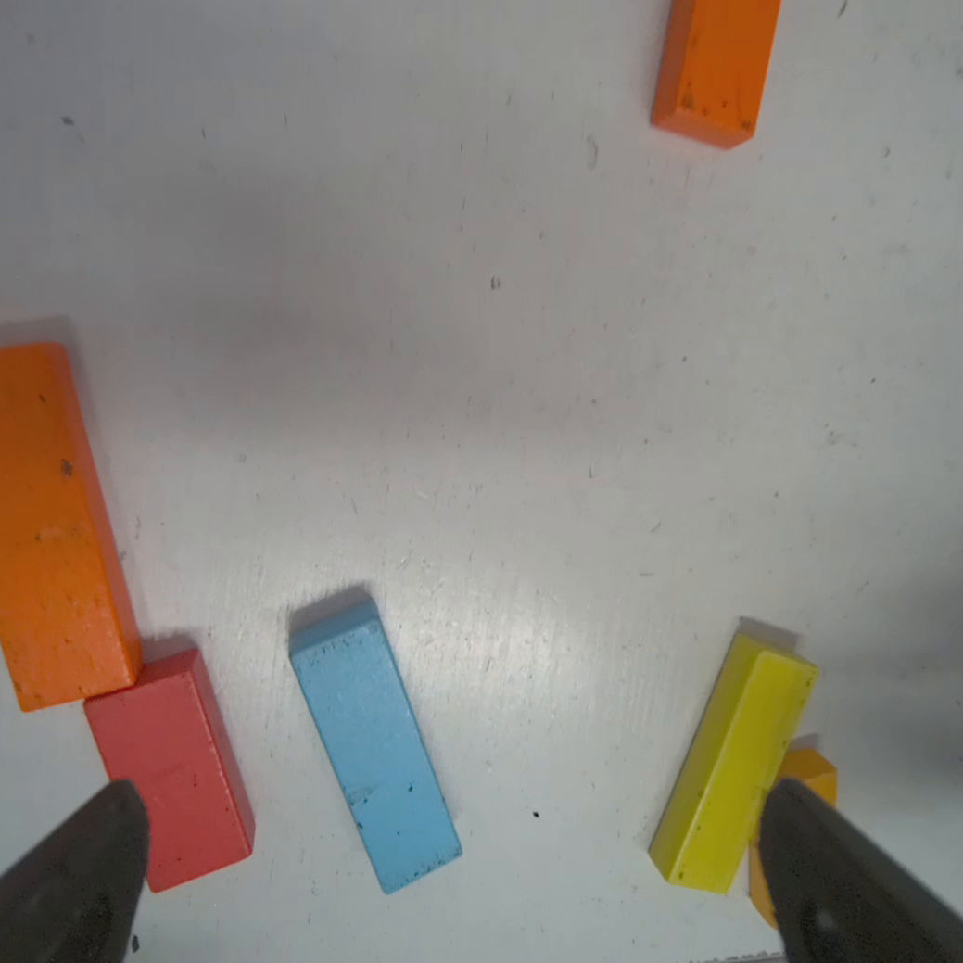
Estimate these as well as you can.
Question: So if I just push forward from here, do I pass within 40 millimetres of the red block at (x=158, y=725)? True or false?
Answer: false

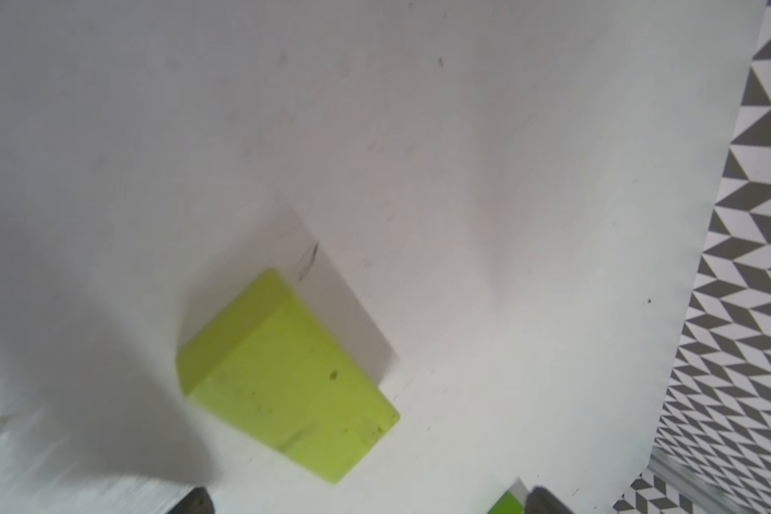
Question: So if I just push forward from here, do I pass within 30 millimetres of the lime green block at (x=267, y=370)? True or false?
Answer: false

